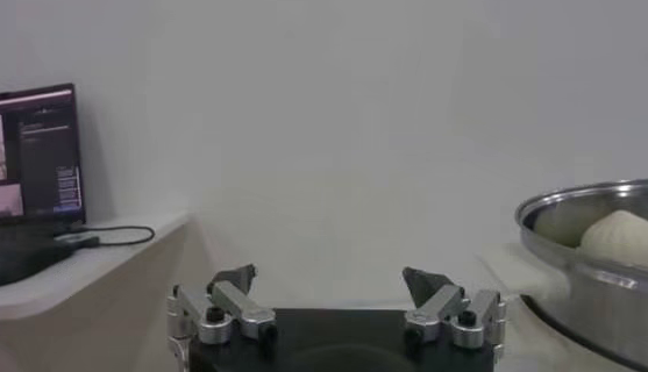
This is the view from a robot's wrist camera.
distance camera to the baozi near [627, 240]	39.6cm
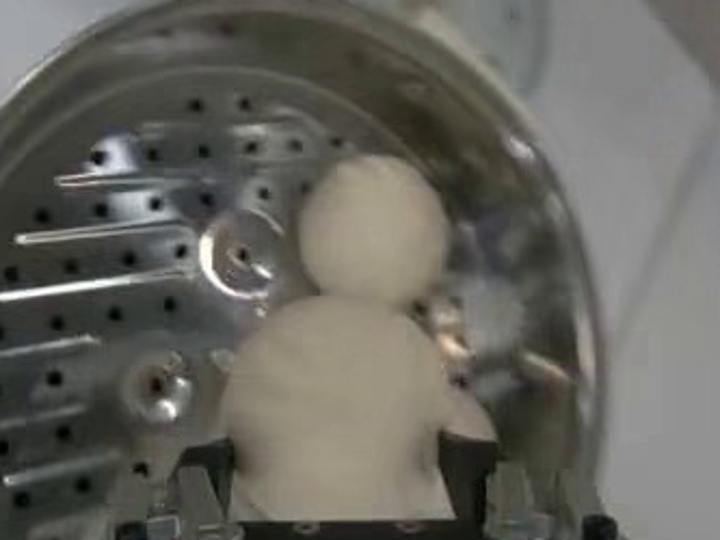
distance camera to pixel [48, 96]	26.6cm
